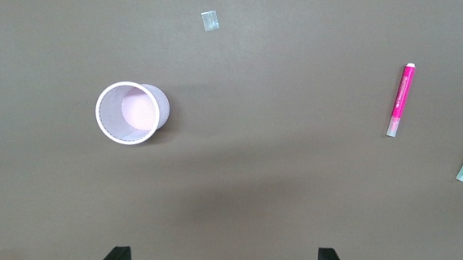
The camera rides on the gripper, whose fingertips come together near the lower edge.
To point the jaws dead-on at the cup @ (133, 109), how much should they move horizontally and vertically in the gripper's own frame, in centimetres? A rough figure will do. 18 centimetres to the left, then 7 centimetres up
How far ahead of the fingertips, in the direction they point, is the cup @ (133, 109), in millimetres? 380 millimetres
